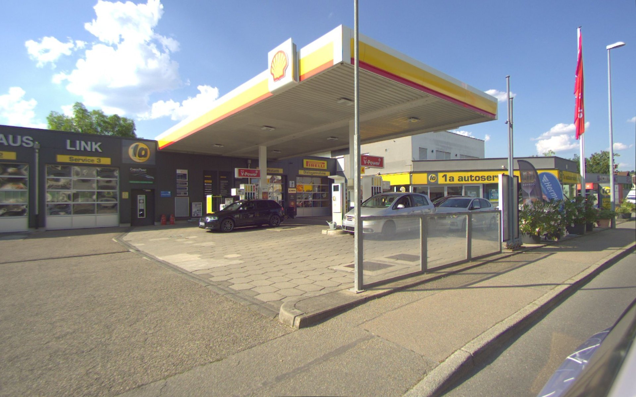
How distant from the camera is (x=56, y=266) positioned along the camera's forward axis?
7.59m

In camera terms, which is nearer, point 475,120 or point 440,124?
point 475,120

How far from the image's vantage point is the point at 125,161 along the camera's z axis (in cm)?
1941

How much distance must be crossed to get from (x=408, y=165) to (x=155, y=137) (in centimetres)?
1748

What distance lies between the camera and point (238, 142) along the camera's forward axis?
764 inches

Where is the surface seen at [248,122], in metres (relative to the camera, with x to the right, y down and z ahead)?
(-2.96, -3.14, 14.94)

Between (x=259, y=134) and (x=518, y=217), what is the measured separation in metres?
12.4

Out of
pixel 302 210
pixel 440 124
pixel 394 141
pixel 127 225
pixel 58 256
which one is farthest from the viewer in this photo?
pixel 302 210

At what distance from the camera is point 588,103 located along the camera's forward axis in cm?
1313

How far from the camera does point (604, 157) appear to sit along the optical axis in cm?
7617

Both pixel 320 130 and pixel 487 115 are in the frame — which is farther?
pixel 320 130

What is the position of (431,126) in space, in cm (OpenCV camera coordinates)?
(572, -320, 1603)

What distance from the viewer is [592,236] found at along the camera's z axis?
11.1 m

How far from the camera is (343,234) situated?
1203cm

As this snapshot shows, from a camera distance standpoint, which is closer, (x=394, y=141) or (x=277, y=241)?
(x=277, y=241)

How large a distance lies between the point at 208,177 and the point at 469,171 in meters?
18.3

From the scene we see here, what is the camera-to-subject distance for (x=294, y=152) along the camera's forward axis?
2409 cm

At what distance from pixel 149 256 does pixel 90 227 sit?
41.6 feet

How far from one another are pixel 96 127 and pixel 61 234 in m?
21.7

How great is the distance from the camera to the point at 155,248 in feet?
34.0

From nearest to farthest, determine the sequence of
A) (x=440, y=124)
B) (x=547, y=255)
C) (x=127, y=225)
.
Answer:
(x=547, y=255)
(x=440, y=124)
(x=127, y=225)

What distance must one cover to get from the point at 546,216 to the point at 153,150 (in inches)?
794

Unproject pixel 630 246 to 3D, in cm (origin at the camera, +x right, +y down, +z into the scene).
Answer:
(874, 138, 908)
